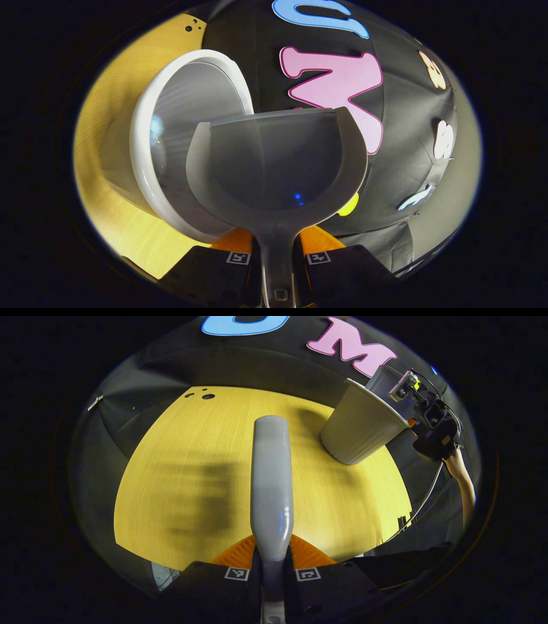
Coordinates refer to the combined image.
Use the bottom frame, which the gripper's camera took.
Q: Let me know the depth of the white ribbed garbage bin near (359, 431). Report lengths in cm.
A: 27.5 centimeters
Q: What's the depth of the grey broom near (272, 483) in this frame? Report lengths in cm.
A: 10.8 centimeters
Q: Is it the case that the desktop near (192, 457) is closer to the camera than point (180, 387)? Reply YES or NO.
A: YES
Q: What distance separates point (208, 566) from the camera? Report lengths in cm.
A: 6.1 centimeters
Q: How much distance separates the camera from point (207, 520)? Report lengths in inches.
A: 8.5 inches
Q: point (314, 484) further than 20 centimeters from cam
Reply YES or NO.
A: YES
